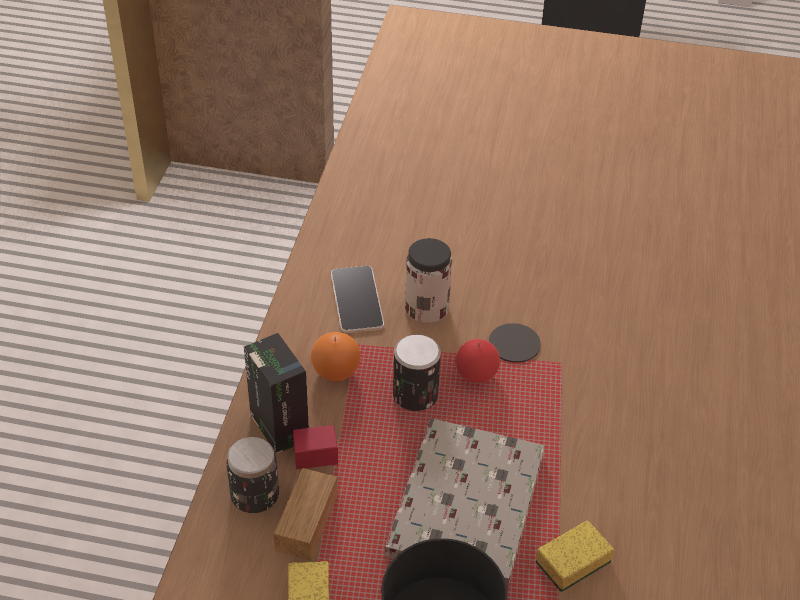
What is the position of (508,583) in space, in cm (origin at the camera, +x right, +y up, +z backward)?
(15.5, -40.4, -176.3)

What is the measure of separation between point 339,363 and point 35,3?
3.017 meters

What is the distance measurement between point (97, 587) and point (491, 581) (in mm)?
1366

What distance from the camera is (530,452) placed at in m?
1.914

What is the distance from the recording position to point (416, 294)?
6.876ft

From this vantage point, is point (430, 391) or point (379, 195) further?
point (379, 195)

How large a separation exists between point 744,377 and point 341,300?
0.698m

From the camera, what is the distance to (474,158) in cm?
246.8

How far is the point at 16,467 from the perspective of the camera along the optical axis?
3.020m

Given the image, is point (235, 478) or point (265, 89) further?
point (265, 89)

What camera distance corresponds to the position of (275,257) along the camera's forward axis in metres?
3.567

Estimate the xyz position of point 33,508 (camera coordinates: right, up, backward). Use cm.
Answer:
(-87.0, -49.5, -293.7)

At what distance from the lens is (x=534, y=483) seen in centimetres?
187.3

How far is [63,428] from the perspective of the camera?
3109 mm

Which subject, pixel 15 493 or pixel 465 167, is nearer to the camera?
pixel 465 167

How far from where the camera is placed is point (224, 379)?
10.613 ft

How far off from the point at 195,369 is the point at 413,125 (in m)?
1.062
